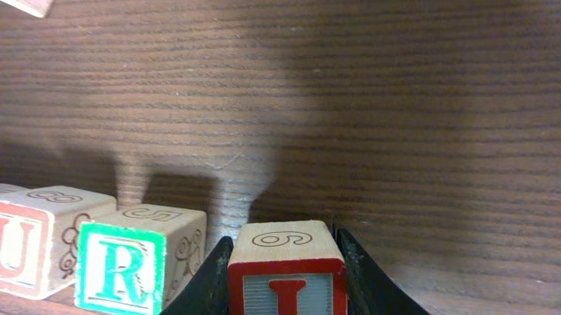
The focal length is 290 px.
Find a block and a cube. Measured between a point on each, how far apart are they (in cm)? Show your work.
Block: pixel (287, 262), depth ≈ 7.2 cm
Cube: pixel (133, 278), depth ≈ 8.5 cm
Difference in the image plane ≈ 4.7 cm
Depth difference = 8.5 - 7.2 = 1.3 cm
Total distance = √(difference in the image plane² + depth difference²) = √(4.7² + 1.3²) = 4.9 cm
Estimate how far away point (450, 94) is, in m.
0.098
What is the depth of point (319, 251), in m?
0.076
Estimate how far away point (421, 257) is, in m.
0.101
